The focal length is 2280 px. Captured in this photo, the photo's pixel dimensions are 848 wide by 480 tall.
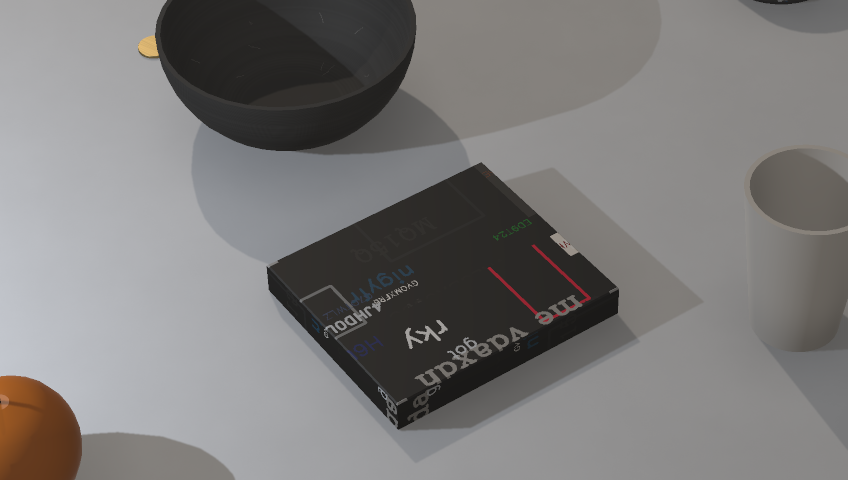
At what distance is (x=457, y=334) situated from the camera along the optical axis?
121.7 centimetres

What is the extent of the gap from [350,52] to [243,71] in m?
0.067

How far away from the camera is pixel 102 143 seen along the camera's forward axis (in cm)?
136.6

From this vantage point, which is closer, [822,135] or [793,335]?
[793,335]

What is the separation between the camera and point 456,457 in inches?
46.54

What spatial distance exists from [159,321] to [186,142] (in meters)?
0.150

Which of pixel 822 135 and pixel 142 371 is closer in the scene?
pixel 142 371

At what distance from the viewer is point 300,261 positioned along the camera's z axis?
1.260 m

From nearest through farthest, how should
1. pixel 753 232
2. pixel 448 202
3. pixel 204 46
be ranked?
1. pixel 753 232
2. pixel 448 202
3. pixel 204 46

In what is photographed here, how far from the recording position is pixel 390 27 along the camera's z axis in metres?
1.381

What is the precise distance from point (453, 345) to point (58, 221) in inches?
10.20

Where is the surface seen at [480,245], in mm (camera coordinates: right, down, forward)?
(31, 3, 1267)

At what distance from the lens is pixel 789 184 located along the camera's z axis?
121.9cm

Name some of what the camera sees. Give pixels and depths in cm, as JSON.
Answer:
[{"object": "box", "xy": [441, 293], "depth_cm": 124.0}]

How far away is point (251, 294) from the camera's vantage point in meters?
1.271

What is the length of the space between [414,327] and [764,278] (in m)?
0.187

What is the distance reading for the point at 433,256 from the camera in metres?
1.261

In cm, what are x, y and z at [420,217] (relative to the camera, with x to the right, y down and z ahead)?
(-0.2, -1.3, 128.4)
